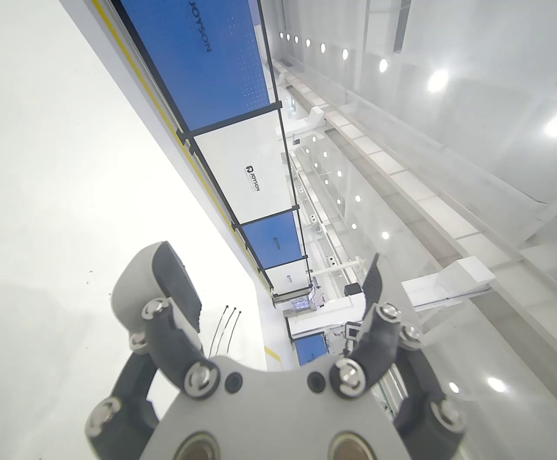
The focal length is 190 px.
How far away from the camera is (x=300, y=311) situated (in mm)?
3515

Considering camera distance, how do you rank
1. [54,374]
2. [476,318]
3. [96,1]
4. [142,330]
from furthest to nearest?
[476,318] > [96,1] > [54,374] > [142,330]

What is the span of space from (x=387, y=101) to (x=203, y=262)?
4121mm

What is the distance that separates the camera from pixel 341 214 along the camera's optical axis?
5.09m

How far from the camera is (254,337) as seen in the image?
0.61 m

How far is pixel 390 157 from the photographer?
11.191 feet

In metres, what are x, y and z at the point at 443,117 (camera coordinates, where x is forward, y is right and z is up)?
(2.466, 2.205, 1.460)

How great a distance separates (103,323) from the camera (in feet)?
0.59

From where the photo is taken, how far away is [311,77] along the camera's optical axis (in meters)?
5.00

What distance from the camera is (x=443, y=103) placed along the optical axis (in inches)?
95.65

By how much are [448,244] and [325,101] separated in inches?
158.72

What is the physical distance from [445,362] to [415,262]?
1638 millimetres

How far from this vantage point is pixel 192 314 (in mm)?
92

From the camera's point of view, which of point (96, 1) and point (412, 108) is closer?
point (96, 1)

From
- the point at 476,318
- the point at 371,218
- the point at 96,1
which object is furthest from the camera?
the point at 371,218

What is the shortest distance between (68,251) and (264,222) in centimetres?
193.7

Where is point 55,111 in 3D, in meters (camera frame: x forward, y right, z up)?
(0.180, -0.201, 0.112)

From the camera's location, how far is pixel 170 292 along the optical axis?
8.4 centimetres

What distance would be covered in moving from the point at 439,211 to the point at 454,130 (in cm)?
102.6

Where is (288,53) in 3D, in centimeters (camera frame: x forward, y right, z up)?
(559.6, 50.5, 514.7)

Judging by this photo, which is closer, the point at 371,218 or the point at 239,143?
the point at 239,143

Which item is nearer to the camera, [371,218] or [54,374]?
[54,374]

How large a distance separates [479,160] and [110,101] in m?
3.37
